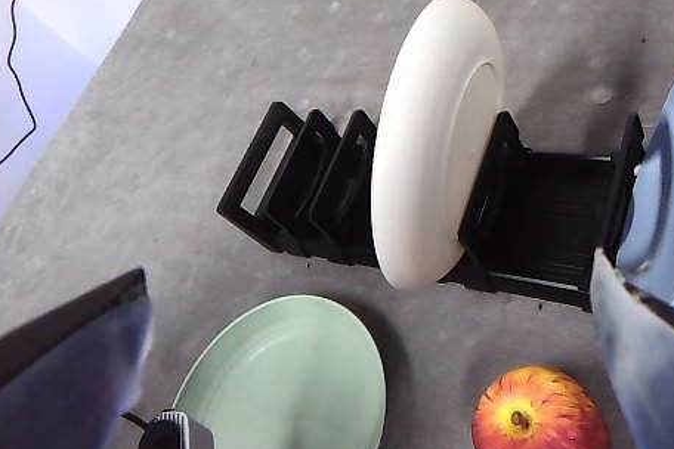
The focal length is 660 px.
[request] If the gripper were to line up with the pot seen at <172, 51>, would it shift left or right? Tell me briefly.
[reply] I can't spot any pot.
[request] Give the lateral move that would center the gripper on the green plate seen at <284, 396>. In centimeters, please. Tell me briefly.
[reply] Roughly 7.2 centimeters left for the green plate seen at <284, 396>.
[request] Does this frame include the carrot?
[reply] no
